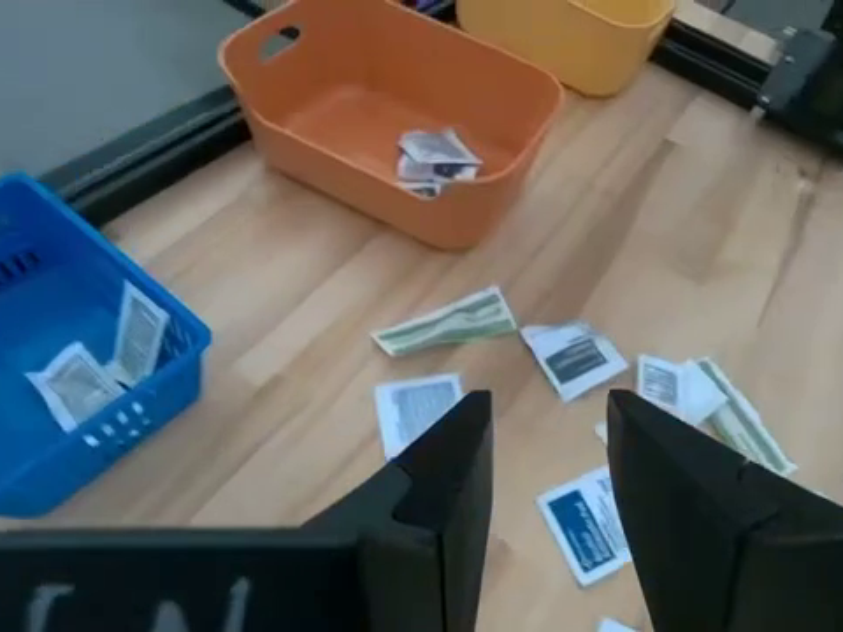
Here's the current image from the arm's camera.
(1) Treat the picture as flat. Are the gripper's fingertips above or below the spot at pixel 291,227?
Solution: Below
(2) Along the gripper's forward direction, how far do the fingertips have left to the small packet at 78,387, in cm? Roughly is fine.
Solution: 16 centimeters
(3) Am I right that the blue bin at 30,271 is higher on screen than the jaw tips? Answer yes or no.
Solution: Yes
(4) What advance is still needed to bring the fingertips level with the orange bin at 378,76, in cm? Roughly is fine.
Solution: 40 centimeters
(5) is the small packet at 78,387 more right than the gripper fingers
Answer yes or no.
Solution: No
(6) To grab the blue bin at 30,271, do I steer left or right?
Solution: Left
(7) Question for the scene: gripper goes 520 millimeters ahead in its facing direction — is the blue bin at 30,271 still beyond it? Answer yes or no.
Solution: No
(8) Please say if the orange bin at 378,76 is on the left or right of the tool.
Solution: Left
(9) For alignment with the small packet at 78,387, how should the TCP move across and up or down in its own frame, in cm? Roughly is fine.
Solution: 22 centimeters left; 7 centimeters down
